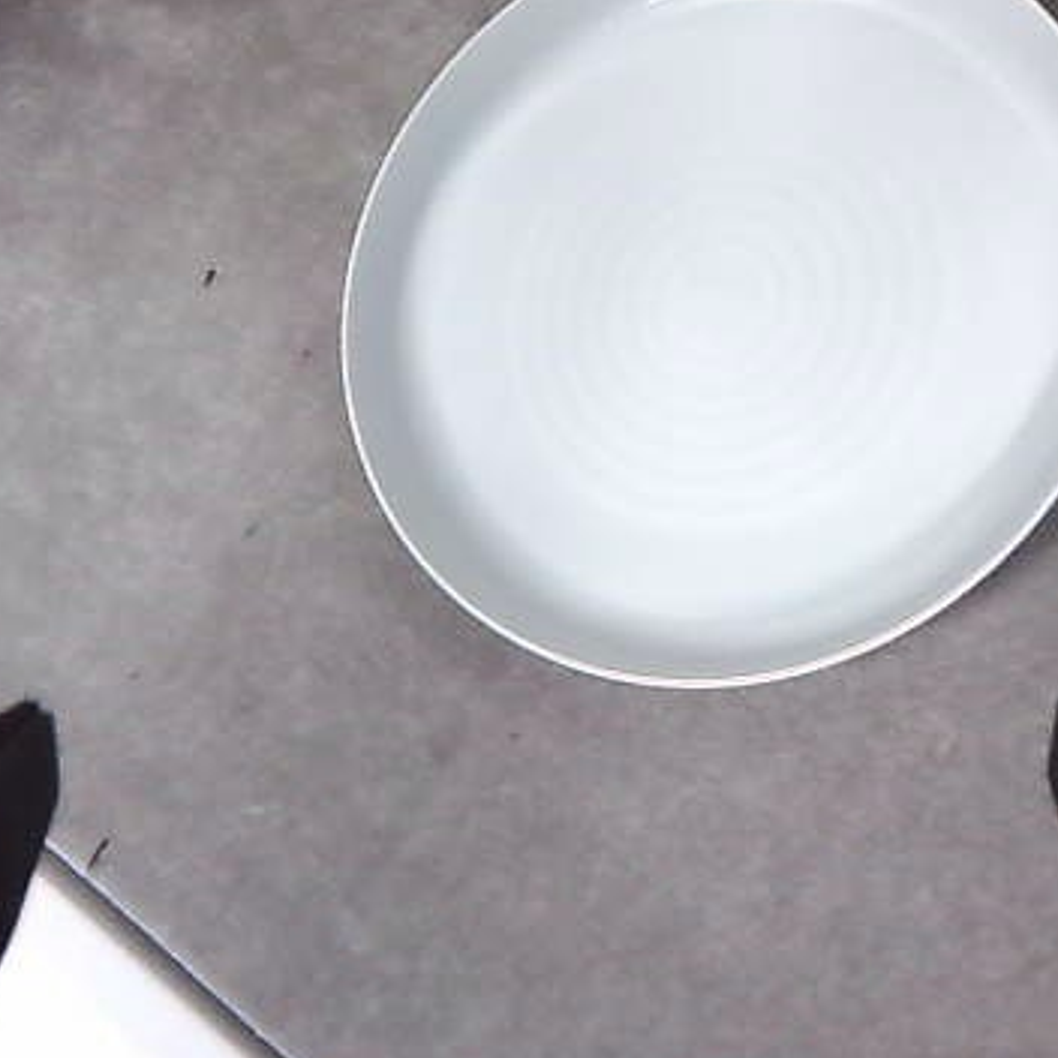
Query: Ignore everything else; how wide is the shallow grey round plate, in centimeters? Roughly is fine.
Result: about 19 cm
Query: Tell me the distance from the viewpoint to the shallow grey round plate. [centimeters] Roughly is fine.
Result: about 32 cm
